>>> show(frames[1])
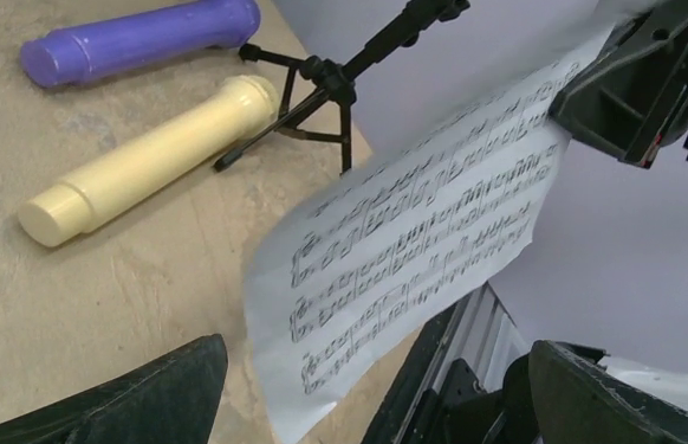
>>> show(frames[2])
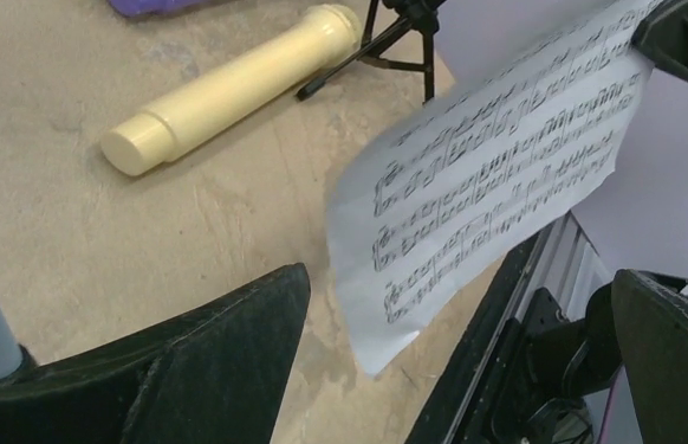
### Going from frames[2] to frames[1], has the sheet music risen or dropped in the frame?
dropped

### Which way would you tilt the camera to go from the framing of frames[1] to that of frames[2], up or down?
down

